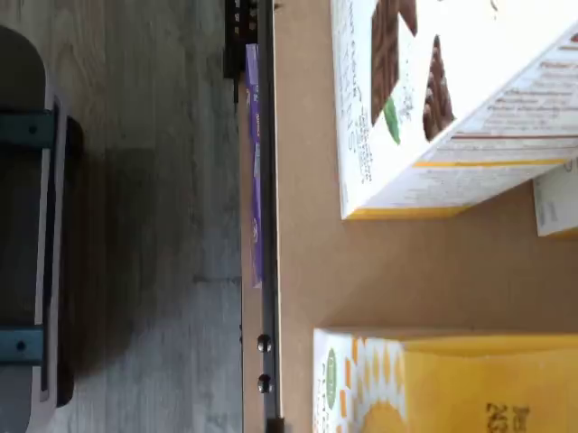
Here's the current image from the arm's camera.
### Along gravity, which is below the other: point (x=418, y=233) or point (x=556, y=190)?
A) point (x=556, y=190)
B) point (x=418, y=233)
B) point (x=418, y=233)

